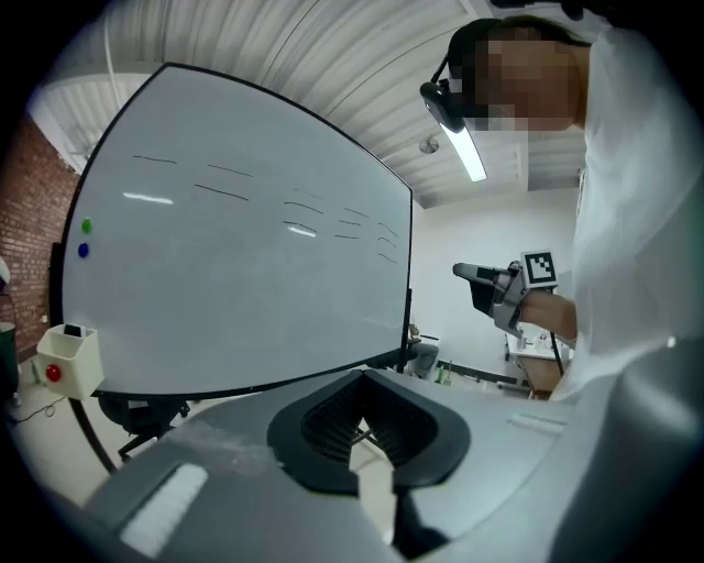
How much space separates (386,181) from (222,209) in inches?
26.93

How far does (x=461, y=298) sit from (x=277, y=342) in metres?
2.492

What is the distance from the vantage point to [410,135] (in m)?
1.502

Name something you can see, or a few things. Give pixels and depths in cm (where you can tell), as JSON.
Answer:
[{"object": "green magnet", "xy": [85, 225]}, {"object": "red button", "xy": [53, 374]}, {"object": "whiteboard", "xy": [243, 253], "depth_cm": 34.2}, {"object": "blue magnet", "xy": [83, 250]}]

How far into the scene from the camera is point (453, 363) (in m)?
2.071

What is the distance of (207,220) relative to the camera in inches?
11.09

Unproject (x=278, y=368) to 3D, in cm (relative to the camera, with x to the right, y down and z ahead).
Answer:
(-20.4, 23.3, 39.6)

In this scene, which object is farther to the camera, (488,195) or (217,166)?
(488,195)

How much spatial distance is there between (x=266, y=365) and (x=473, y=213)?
10.112ft

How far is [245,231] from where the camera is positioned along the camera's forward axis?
34.2 cm

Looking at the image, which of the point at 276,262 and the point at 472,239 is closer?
the point at 276,262

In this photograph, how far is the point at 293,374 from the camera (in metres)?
0.424

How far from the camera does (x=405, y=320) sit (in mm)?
810

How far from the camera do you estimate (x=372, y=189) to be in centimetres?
64.2

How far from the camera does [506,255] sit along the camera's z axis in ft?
5.967

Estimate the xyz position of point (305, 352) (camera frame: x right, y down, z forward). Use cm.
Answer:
(-14.4, 20.4, 45.3)

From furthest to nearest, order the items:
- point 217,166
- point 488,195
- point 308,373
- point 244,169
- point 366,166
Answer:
point 488,195
point 366,166
point 308,373
point 244,169
point 217,166

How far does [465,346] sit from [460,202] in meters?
2.281
